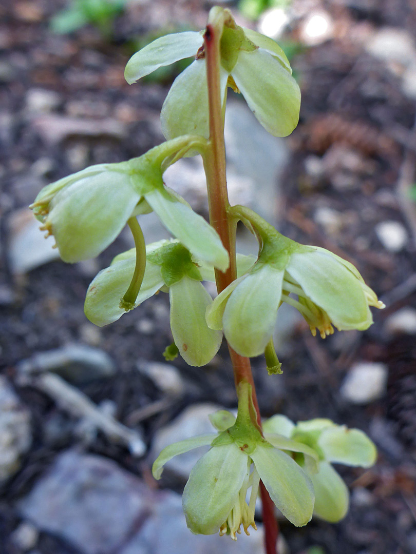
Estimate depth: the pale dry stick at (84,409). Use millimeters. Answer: 105 millimeters.
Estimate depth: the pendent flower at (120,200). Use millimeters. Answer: 65 millimeters.
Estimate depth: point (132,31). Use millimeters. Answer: 188 millimeters.
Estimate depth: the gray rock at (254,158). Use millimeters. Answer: 153 millimeters.
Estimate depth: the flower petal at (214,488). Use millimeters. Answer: 70 millimeters.
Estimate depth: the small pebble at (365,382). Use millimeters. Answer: 116 millimeters.
